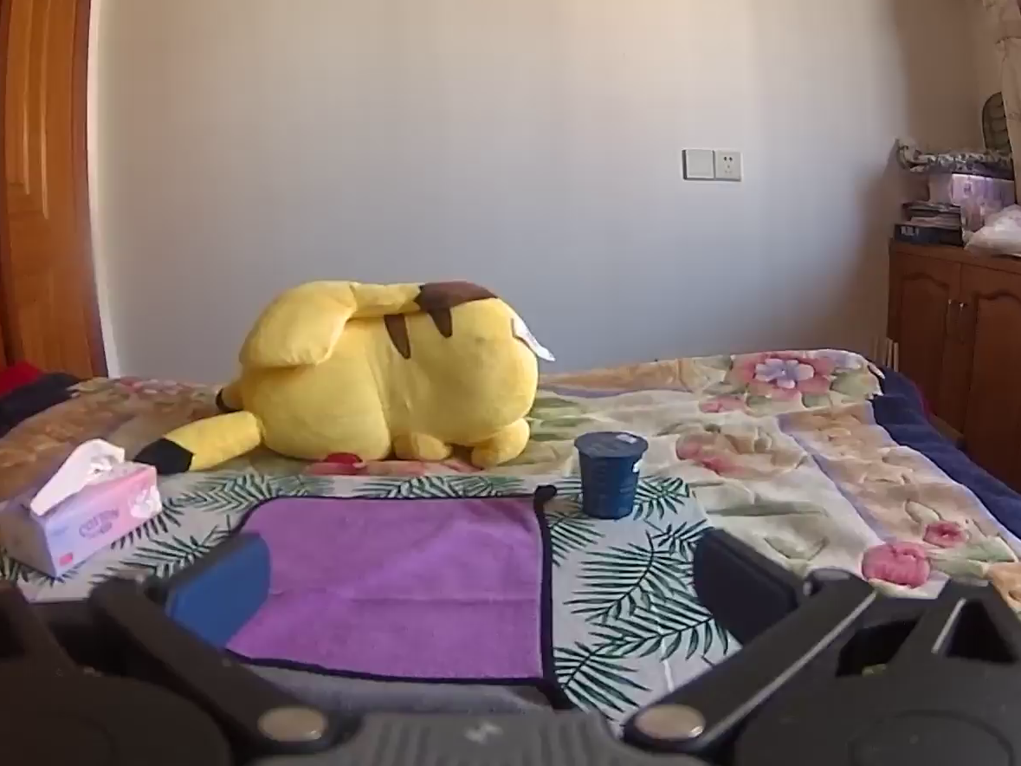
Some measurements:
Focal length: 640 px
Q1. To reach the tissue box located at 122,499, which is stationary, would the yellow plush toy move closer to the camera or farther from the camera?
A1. closer

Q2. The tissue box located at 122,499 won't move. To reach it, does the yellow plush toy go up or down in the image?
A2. down

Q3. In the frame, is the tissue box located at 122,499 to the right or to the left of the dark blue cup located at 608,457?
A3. left

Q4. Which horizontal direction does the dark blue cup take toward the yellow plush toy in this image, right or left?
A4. left

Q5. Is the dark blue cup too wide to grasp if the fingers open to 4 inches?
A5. No.

